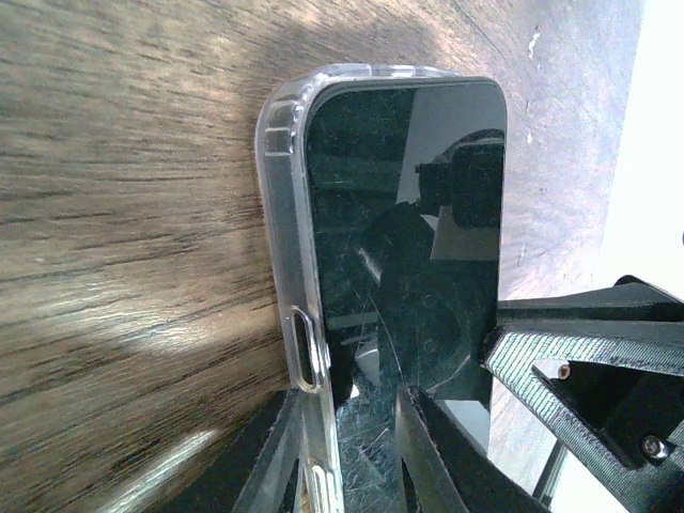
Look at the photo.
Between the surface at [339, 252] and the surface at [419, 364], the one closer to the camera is the surface at [339, 252].
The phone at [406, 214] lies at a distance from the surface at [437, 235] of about 1.4 centimetres.
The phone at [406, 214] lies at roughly 9.6 centimetres from the camera.
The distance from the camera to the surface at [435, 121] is 9.6 centimetres.
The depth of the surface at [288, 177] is 7.5 centimetres.
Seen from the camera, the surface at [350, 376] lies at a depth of 9.4 centimetres.
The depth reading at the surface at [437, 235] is 10.6 centimetres.
